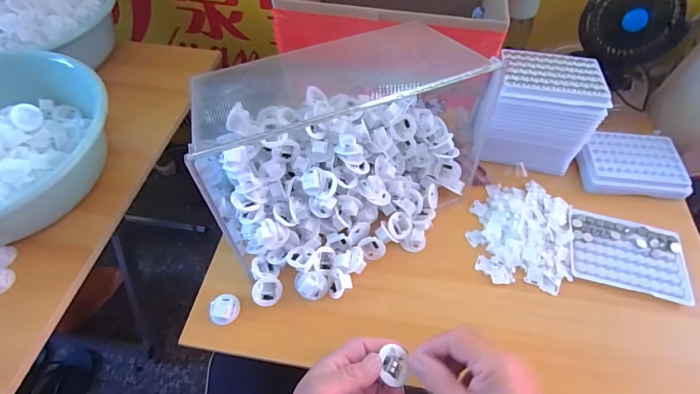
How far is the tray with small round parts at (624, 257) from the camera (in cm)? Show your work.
Endpoints: (570, 209), (694, 305)
Physical size ≈ 18.9 cm
Apparent size = √((694 - 570)² + (305 - 209)²) = 157 px
Focal length ≈ 370 px
Depth = focal length · physical size / apparent size = 370 · 18.9 / 157 = 44.5 cm
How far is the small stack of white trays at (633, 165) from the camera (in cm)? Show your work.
Endpoints: (576, 161), (687, 170)
Physical size ≈ 15.2 cm
Apparent size = √((687 - 576)² + (170 - 161)²) = 111 px
Depth = focal length · physical size / apparent size = 370 · 15.2 / 111 = 50.7 cm
